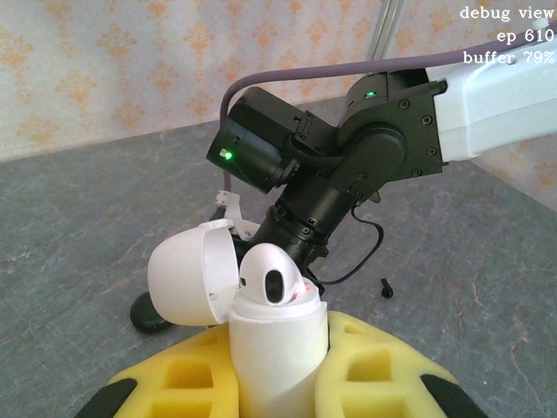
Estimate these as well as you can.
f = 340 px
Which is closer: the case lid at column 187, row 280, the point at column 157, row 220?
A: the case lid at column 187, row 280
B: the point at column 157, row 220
A

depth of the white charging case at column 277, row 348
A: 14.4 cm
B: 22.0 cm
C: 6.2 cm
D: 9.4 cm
C

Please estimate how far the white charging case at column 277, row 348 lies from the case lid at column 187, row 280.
2.1 cm

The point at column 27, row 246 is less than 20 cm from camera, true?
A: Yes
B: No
B

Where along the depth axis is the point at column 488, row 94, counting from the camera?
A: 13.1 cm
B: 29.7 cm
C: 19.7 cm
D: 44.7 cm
C

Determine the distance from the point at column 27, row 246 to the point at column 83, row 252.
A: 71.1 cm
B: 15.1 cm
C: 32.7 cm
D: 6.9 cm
D

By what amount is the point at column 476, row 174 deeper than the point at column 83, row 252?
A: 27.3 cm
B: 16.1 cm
A

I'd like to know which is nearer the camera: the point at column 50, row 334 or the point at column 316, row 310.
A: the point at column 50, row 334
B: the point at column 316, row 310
B

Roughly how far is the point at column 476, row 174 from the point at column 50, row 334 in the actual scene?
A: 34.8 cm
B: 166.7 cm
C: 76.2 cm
C

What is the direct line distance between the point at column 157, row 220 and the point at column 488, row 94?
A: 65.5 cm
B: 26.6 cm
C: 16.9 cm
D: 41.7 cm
D

